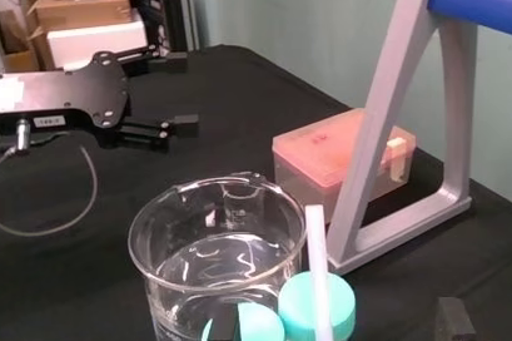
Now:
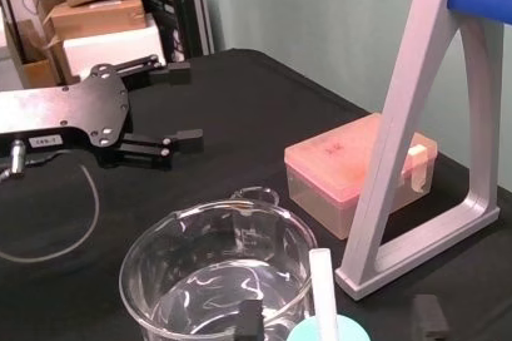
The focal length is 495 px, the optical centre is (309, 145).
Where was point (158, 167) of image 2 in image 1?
[156, 149]
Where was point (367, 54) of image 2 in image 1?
[350, 55]
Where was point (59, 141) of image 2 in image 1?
[62, 121]
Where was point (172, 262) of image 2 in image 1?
[173, 232]
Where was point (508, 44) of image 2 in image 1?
[482, 48]
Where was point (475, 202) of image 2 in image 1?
[448, 192]
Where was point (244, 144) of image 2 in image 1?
[233, 135]
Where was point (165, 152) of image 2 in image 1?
[164, 134]
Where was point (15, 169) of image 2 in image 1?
[21, 146]
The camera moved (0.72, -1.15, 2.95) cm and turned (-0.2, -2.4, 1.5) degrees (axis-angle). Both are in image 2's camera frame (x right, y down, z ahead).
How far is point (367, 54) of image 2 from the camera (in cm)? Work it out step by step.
Match in image 1: (350, 55)
Lens distortion: small
Without the rotation = (350, 55) rotated by (0.2, 2.4, -1.5) degrees = (369, 52)
Disparity in x = 369 - 367 = 2 px, too small to triangulate
Depth ≈ 103.8 cm
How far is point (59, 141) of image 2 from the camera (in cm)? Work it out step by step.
Match in image 1: (62, 121)
Lens distortion: small
Without the rotation = (62, 121) rotated by (0.2, 2.4, -1.5) degrees = (87, 126)
Disparity in x = 87 - 59 = 28 px
Pixels from centre = 87 - 309 = -222 px
Depth = (focal length × move right - pixels from centre × move ahead) / disparity = (495 × 0.72 - (-222) × 2.95) / 28 = (356.4 - (-654.9)) / 28 = 1011.3 / 28 = 36.1 cm
